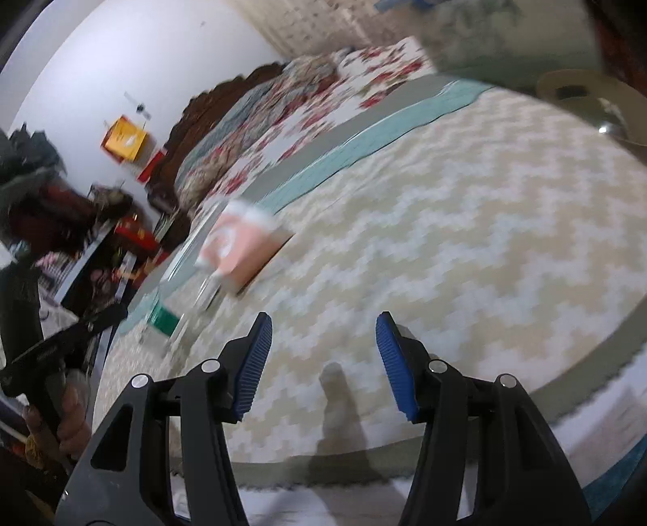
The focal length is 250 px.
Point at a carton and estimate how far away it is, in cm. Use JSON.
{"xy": [243, 251], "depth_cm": 22.0}
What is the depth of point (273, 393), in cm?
14.5
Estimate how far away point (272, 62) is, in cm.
178.2
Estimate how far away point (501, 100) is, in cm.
18.1
